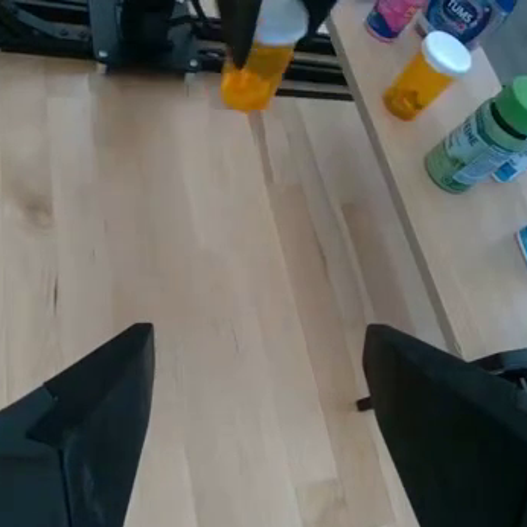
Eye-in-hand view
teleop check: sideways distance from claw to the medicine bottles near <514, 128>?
Approximately 22.9 centimeters to the right.
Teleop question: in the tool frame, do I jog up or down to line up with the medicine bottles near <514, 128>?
It's up.
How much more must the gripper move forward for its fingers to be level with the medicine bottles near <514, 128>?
29.5 centimeters or so.
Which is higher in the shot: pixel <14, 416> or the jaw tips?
The jaw tips are higher in the shot.
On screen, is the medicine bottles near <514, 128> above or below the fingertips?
In the picture, the medicine bottles near <514, 128> is above the fingertips.
